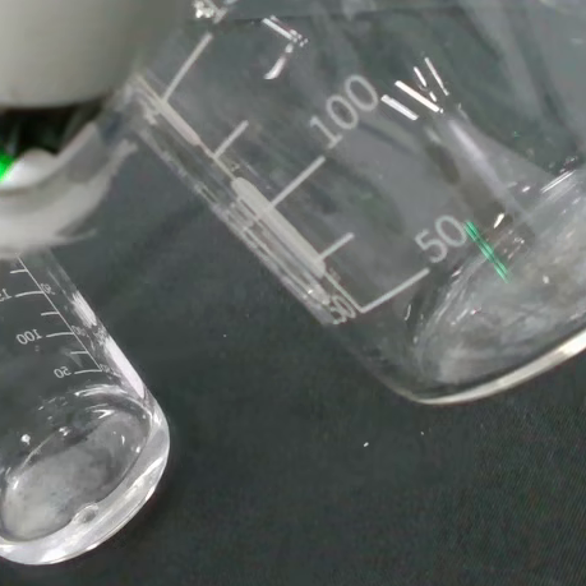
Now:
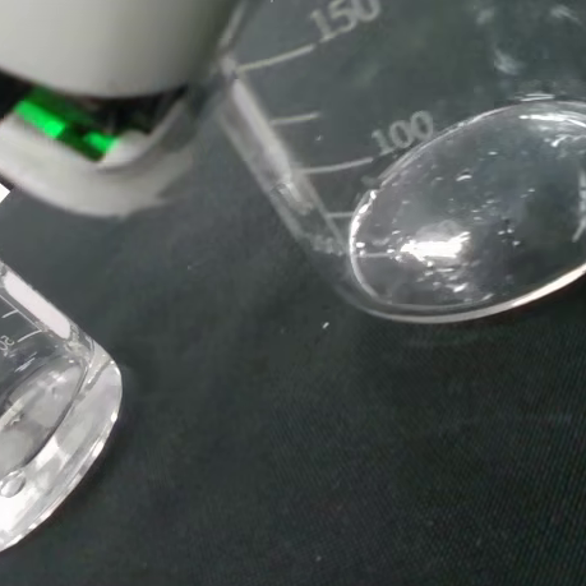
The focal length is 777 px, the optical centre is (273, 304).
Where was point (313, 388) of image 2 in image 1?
[355, 495]
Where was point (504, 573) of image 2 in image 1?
out of view
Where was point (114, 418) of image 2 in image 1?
[164, 466]
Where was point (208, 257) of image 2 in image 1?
[244, 332]
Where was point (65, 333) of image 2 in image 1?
[140, 390]
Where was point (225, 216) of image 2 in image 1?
[257, 295]
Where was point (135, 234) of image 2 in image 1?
[160, 276]
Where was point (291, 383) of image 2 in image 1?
[335, 485]
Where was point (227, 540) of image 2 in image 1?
out of view
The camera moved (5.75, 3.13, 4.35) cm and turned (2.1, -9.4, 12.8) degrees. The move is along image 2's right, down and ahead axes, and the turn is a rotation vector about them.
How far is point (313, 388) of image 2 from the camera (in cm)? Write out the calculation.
Same point in image 1: (355, 495)
Lens distortion: small
Corrected for the turn = (355, 495) rotated by (-2.1, 9.4, -12.8) degrees = (534, 494)
Parallax in x = 534 - 313 = 221 px
Pixels from centre = 534 - 273 = 261 px
Depth = (focal length * move right - pixels from centre * move ahead) / parallax = (777 * 5.75 - 261 * 4.35) / 221 = (4467.75 - 1135.35) / 221 = 3332.4 / 221 = 15.1 cm
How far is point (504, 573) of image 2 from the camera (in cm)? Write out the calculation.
Same point in image 1: out of view, so can't triangulate
Estimated depth: about 9.8 cm
